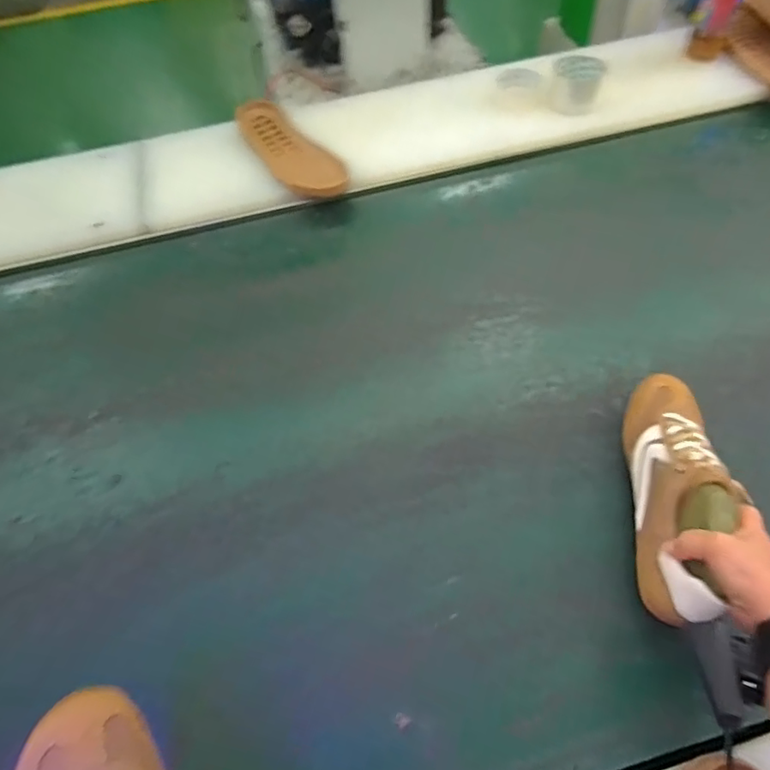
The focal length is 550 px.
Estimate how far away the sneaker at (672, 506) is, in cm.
56.2
